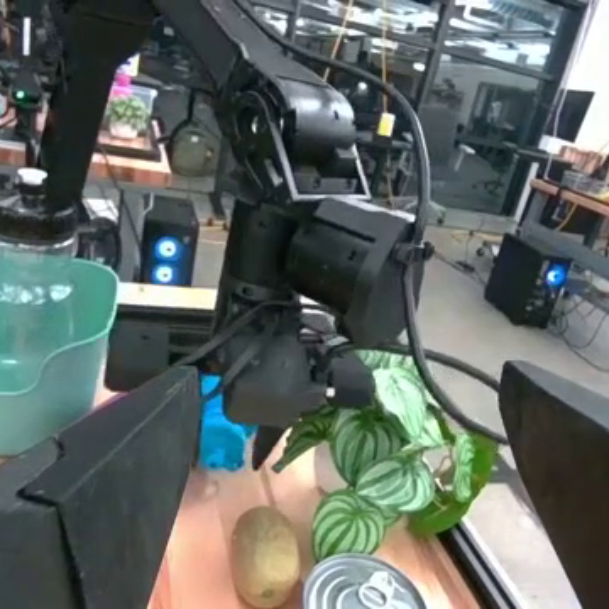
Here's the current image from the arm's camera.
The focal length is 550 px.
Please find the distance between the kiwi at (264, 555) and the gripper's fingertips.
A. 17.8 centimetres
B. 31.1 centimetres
B.
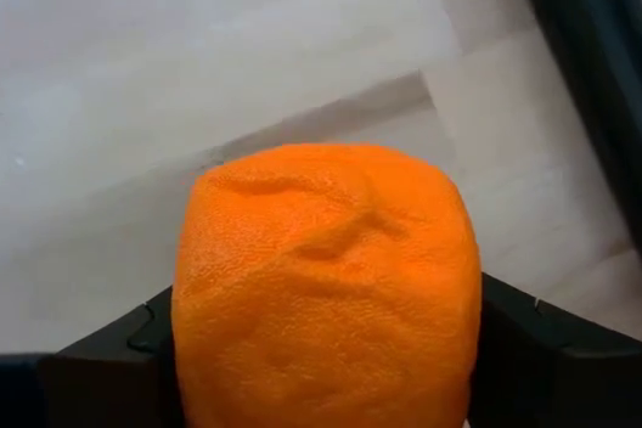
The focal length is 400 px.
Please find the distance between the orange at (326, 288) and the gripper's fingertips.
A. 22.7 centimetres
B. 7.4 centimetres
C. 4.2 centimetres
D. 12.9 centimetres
C.
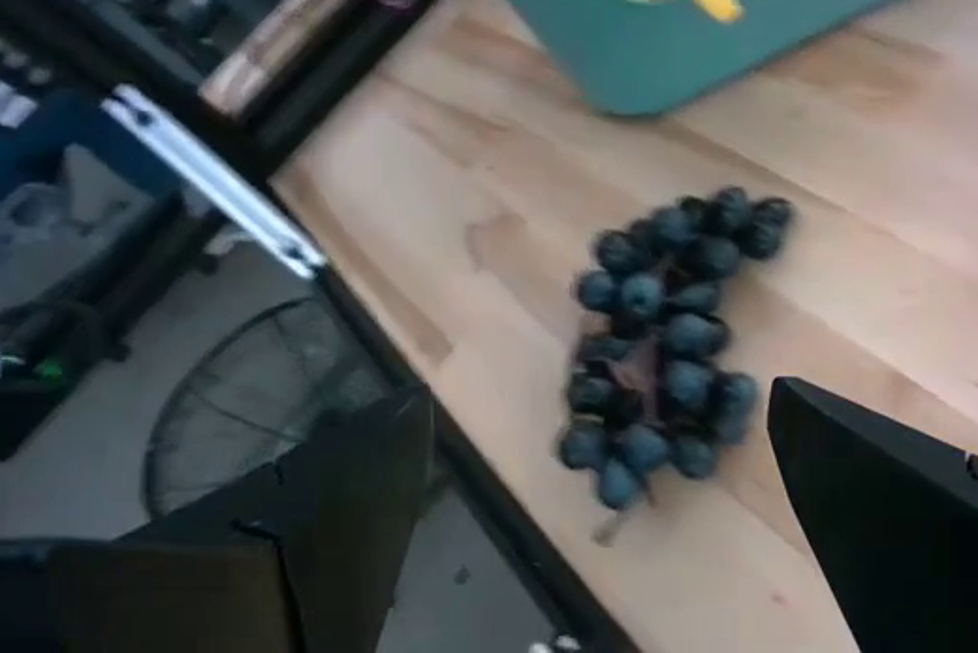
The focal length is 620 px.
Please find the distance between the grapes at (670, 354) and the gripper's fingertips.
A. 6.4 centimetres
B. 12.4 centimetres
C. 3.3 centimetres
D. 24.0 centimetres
B.
